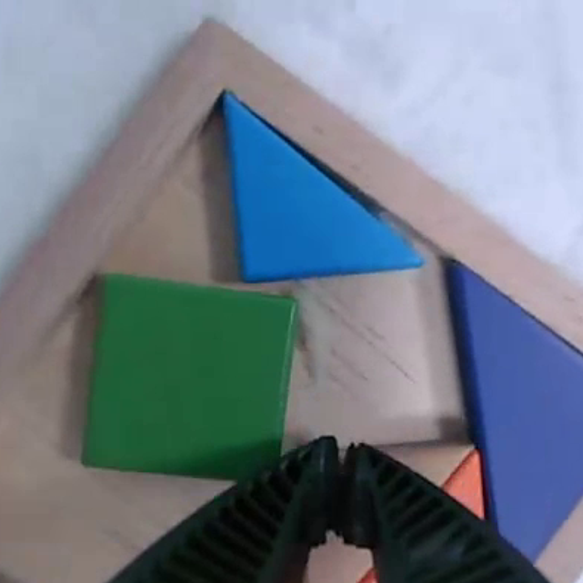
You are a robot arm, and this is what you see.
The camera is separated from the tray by 5.1 in.
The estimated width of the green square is 1.5 in.
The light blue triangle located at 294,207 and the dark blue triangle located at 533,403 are 2.4 in apart.
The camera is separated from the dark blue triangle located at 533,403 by 5.2 in.
